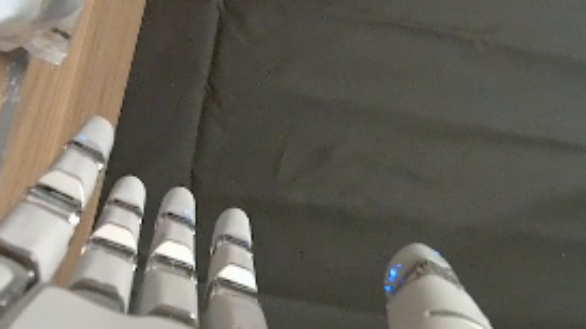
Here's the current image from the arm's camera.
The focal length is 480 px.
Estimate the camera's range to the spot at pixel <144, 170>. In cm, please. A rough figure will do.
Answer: 49 centimeters
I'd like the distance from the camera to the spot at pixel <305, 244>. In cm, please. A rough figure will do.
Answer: 52 centimeters
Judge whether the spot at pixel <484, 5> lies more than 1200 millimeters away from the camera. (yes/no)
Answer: no
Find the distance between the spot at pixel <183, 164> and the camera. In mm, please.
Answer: 498 millimeters
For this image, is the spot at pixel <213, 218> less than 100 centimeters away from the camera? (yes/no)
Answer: yes
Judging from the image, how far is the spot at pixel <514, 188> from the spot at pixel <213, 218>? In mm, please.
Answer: 334 millimeters
